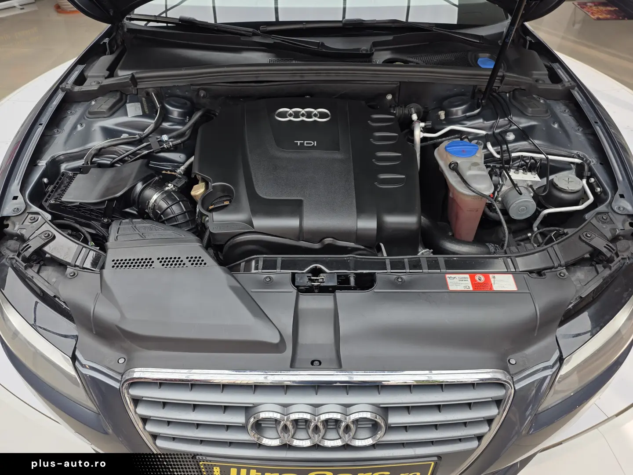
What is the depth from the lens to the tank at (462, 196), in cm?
119.7
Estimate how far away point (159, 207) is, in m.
1.023
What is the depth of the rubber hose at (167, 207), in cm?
108.3
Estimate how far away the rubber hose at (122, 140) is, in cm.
125.1
